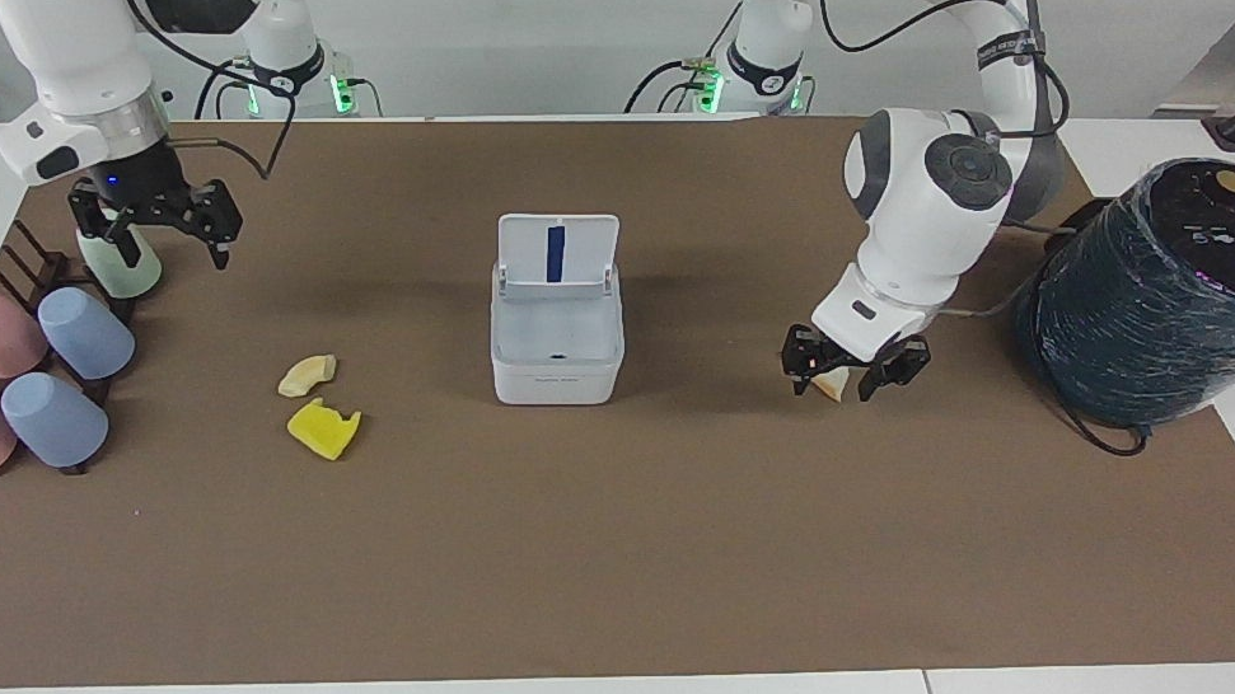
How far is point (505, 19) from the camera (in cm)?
184.9
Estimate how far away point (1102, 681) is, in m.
0.79
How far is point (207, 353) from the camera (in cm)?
98.7
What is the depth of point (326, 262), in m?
1.07
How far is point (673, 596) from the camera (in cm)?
82.6
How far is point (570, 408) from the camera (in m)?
0.95
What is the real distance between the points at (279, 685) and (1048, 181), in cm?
85.8
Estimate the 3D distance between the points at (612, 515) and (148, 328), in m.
0.63
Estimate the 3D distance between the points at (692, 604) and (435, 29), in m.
1.44
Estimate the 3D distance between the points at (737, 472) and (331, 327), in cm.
53.6
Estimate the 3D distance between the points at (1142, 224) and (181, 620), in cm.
108.3
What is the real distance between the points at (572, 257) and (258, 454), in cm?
43.3
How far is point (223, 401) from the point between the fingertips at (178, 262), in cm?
22.0
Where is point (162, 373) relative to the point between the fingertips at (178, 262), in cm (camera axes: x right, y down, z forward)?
-9.5, 13.6, 16.3
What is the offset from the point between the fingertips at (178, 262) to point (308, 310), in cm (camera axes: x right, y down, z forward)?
7.1, 6.1, 21.8
